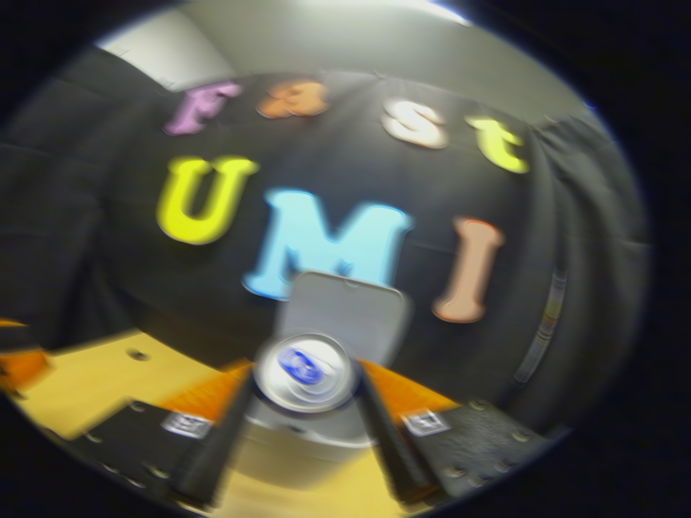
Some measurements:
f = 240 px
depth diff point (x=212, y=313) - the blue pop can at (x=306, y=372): 0.419 m
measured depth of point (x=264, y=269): 0.512 m
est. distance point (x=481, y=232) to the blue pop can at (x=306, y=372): 0.581 m
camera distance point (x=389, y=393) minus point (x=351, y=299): -0.232 m
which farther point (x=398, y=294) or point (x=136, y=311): point (x=136, y=311)
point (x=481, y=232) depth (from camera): 0.526 m
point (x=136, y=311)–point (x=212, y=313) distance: 0.374 m
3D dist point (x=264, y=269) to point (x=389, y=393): 0.469 m
